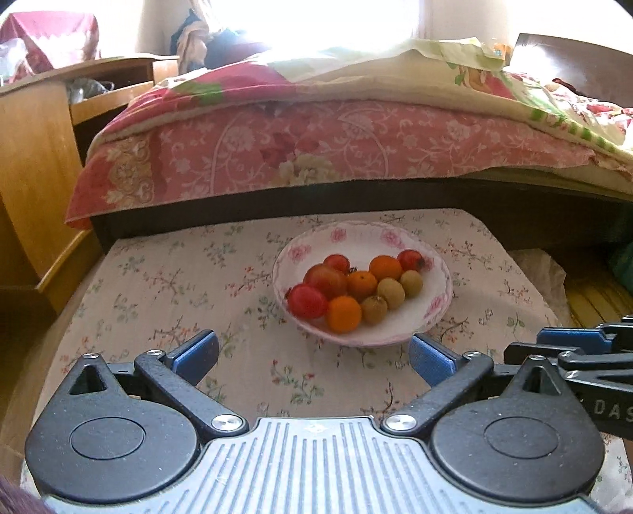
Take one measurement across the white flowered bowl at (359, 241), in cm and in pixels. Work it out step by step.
True size ≈ 17.9 cm
Edge pixels: (272, 281), (452, 287)
Size in pixels = √((452 − 272)² + (287 − 281)²) = 180 px
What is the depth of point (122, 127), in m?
0.336
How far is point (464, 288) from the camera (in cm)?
30.8
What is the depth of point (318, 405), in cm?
22.2
